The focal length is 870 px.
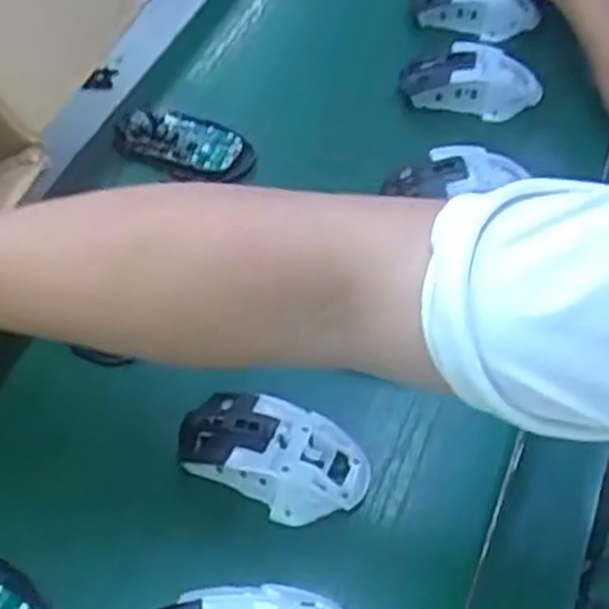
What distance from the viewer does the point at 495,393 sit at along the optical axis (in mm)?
348

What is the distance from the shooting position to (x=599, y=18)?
72.9 cm

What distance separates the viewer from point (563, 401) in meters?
0.342

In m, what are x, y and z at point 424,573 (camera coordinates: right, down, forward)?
(0.071, 0.160, 0.512)

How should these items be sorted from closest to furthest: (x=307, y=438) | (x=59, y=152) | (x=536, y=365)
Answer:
(x=536, y=365) → (x=307, y=438) → (x=59, y=152)

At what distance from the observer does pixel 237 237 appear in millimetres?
386

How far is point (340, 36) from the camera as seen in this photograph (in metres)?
1.003

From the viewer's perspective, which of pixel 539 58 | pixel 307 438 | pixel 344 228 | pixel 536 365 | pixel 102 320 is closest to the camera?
pixel 536 365

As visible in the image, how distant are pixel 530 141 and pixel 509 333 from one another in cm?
40.9

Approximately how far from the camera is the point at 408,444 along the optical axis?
0.539 metres

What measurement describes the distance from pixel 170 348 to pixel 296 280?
0.077 m

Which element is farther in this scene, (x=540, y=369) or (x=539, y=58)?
(x=539, y=58)

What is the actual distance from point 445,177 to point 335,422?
215mm

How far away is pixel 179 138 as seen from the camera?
27.80 inches

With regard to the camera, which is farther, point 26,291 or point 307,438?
point 307,438

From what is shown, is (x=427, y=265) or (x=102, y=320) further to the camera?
(x=102, y=320)

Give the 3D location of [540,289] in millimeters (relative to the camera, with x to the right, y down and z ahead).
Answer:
(87, -5, 323)

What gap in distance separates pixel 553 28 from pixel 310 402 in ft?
1.310

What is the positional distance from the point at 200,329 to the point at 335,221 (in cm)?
8.4

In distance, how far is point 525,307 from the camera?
0.326 meters

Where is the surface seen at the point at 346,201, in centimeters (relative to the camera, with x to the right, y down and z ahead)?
(1.8, -4.6, 38.9)

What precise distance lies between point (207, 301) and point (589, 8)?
1.623 feet

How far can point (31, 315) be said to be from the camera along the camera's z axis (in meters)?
0.419
